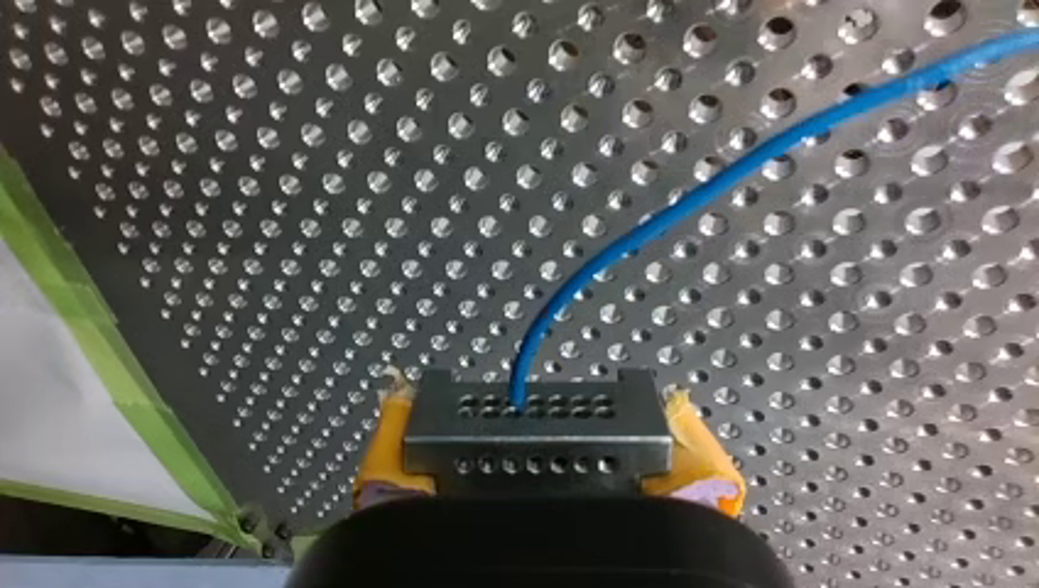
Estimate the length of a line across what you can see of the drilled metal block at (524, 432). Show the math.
Physical size: about 4.3 cm
Opposite edges: (408, 432), (667, 432)
Size in the image = 667 - 408 = 259 px
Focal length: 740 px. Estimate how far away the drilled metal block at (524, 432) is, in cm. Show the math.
Depth = focal length * physical size / size in the image = 740 * 4.3 / 259 = 12.3 cm
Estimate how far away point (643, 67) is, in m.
0.215
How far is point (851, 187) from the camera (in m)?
0.219
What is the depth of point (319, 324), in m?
0.339
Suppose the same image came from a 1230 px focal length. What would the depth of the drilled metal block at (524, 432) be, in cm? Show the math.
Depth = focal length * physical size / size in the image = 1230 * 4.3 / 259 = 20.4 cm
